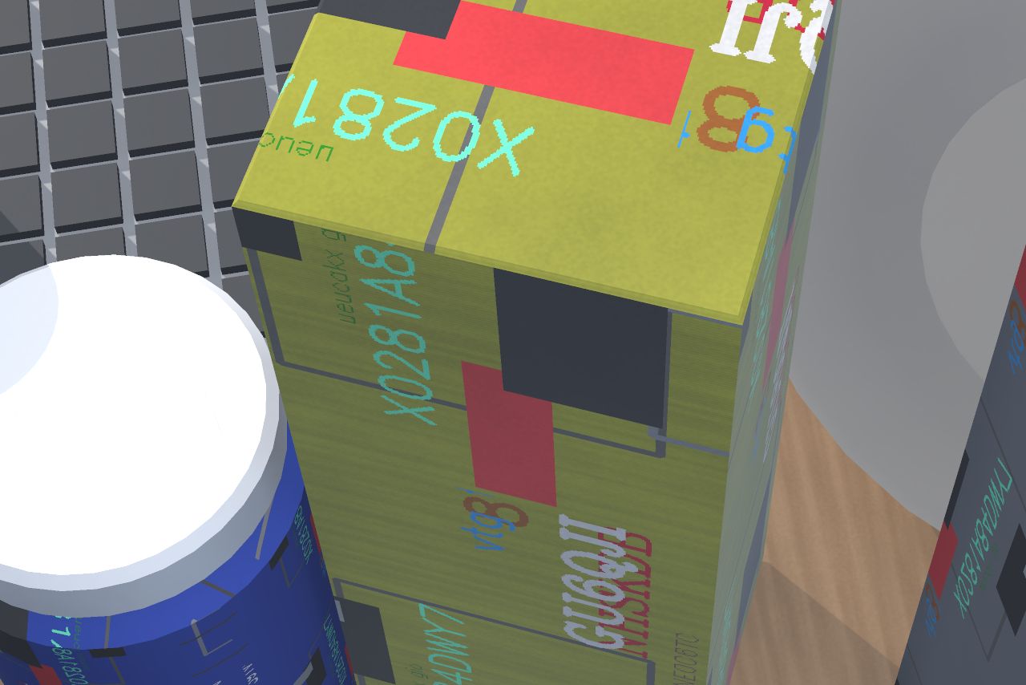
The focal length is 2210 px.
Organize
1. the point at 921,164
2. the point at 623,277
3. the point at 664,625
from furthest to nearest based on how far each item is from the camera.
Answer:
the point at 921,164, the point at 664,625, the point at 623,277

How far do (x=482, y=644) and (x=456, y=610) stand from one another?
0.53 inches

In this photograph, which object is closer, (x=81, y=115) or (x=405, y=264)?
(x=405, y=264)

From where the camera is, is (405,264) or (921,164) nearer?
(405,264)

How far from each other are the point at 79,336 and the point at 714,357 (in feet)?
0.453

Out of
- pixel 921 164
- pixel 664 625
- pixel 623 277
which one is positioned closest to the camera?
pixel 623 277

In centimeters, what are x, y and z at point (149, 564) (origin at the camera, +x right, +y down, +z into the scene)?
(-6.0, 3.7, 36.5)

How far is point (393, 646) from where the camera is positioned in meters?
0.422

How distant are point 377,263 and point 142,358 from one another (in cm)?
9.7

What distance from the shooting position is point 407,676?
434mm

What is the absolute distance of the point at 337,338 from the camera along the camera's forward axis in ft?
1.057

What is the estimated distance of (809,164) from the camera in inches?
13.44

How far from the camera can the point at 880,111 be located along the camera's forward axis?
1.777 feet

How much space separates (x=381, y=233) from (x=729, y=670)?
201mm

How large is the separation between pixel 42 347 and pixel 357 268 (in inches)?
4.08

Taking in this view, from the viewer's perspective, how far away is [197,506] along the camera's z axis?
1.211 feet

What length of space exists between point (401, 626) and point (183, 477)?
6.1cm

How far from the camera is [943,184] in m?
0.538

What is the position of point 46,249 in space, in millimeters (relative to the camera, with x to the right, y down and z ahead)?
(-111, -22, 526)

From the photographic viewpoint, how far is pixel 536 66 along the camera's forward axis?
1.009 feet

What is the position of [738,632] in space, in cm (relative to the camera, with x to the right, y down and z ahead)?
(4.7, 6.1, 46.4)

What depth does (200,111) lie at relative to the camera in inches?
21.47
